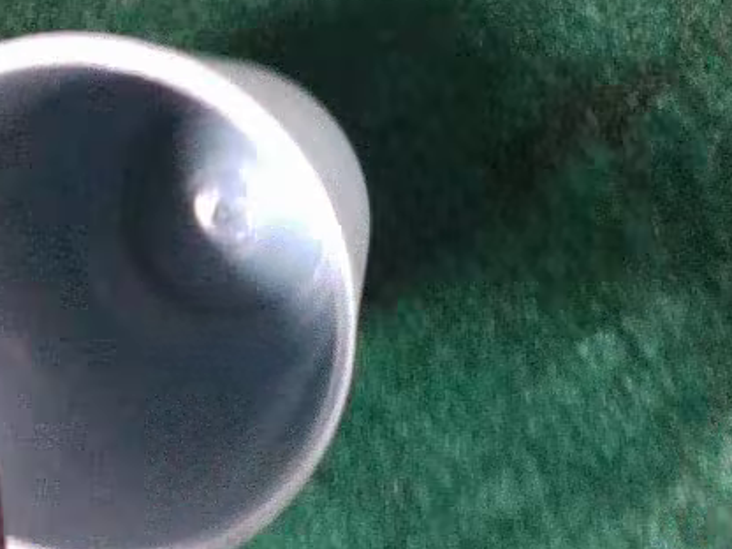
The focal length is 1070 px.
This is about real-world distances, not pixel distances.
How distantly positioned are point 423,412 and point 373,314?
27mm

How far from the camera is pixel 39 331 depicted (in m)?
0.20

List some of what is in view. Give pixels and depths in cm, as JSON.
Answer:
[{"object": "empty cup", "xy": [88, 308], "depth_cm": 22.2}]

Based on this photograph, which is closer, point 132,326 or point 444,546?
point 132,326

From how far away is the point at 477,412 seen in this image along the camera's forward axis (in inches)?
10.16

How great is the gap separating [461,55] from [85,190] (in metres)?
0.09

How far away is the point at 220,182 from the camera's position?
246 millimetres

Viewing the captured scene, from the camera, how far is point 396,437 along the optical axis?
0.853 feet

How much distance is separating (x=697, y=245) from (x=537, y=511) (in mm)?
74

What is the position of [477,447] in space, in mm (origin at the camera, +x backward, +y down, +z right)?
(-260, 42, 27)

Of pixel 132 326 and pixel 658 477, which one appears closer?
pixel 132 326

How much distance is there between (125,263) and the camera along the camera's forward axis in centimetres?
24.1

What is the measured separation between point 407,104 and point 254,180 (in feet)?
0.13

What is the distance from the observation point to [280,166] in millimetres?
245

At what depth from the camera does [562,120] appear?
9.68 inches

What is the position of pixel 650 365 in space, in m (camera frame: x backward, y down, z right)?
(-0.254, 0.021, 0.067)

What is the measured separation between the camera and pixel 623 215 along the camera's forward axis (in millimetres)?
249
